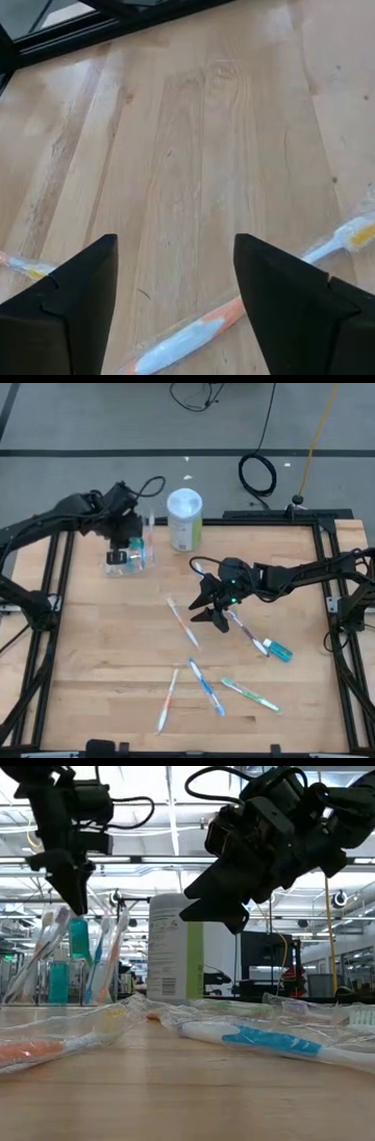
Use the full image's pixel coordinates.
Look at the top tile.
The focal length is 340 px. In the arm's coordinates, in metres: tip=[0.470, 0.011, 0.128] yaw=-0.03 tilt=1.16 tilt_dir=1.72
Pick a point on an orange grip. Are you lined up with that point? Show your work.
Orange grip: pixel (229, 312)
Where the gripper would land if lowered vertically: (239, 357)
Error right in the picture ≈ 0.000 m
Error up in the picture ≈ 0.026 m
Picture right, in the arm's axes = (cos(yaw), sin(yaw)) = (cos(-0.03), sin(-0.03)) = (1.000, -0.030)
Picture up, in the arm's axes = (-sin(yaw), cos(yaw)) = (0.030, 1.000)
Move = error right · picture right + error up · picture up = 0.000 · (1.000, -0.030) + 0.026 · (0.030, 1.000) = (0.001, 0.026) m
Goal = tip + move = (0.470, 0.011) + (0.001, 0.026) = (0.471, 0.037) m
Distance to move = √(0.001² + 0.026²) = 0.026 m
Lined up (within 0.02 m)? 0.026 ≥ 0.02, so no
